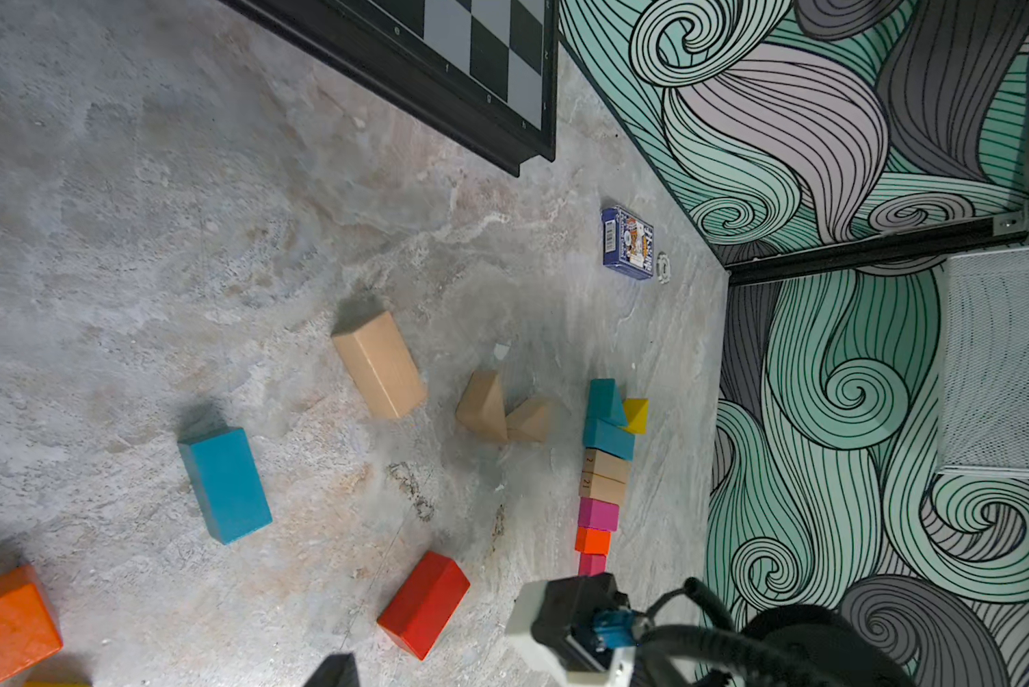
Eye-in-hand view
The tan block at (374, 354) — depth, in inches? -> 11.0 in
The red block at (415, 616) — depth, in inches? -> 12.1 in
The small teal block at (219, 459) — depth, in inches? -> 8.8 in
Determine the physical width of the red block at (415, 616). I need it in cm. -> 3.9 cm
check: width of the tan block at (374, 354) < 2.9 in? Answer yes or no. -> yes
